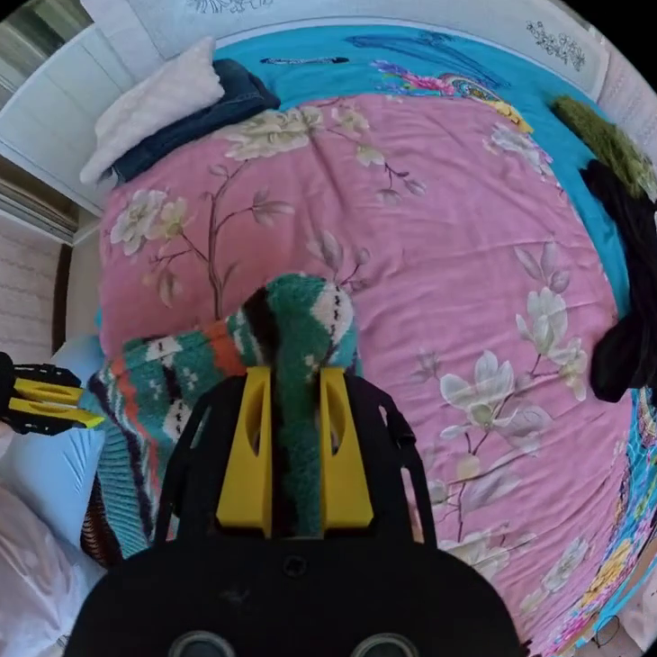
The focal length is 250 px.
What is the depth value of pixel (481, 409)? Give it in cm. 23.2
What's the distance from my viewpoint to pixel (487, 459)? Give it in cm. 22.3
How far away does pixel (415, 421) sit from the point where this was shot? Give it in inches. 9.0
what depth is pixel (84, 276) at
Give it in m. 0.924
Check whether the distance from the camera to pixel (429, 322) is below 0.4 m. yes
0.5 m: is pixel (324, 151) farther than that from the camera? no
